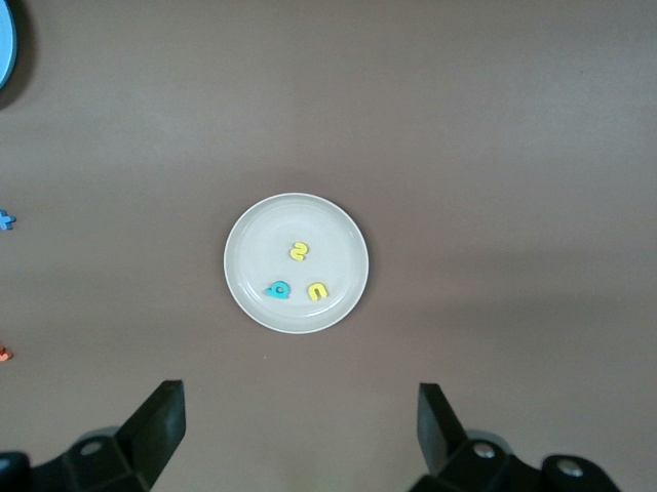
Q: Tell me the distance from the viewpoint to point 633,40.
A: approximately 19.7in
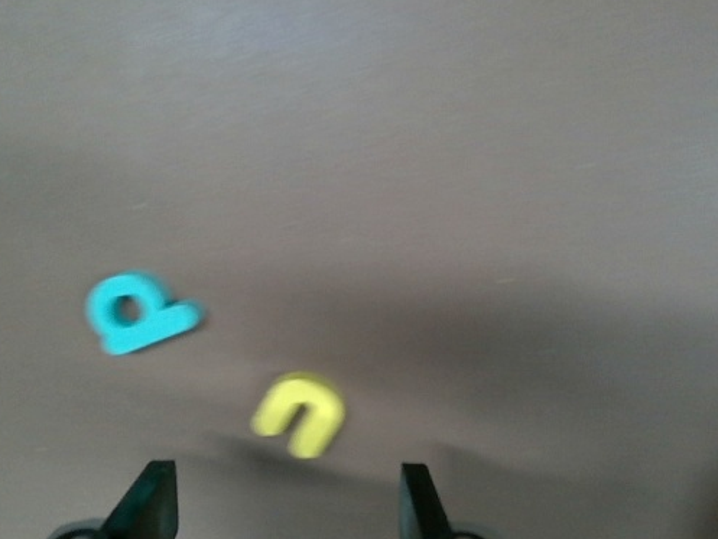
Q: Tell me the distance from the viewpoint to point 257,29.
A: approximately 6.6in
